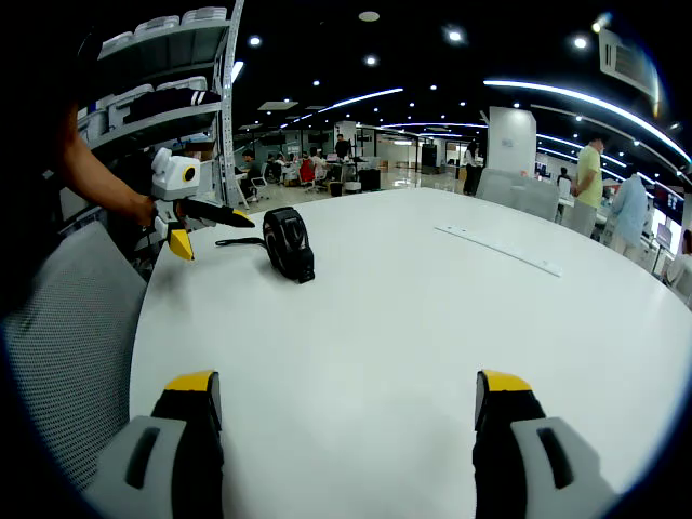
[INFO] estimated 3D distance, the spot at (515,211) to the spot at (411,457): 95 centimeters
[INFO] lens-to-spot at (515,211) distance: 73 centimeters
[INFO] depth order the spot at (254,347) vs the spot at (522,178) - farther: The spot at (522,178)
